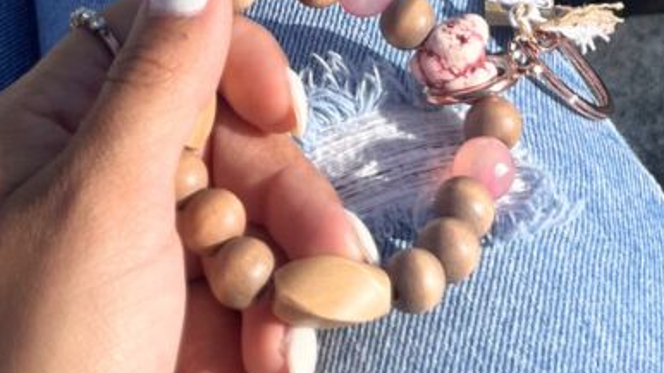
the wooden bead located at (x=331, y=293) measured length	2.7 centimetres
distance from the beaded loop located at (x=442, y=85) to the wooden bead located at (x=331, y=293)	7.3 centimetres
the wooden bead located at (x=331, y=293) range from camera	49.1 centimetres
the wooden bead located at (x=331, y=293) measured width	1.7 centimetres
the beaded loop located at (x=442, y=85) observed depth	54.4 centimetres
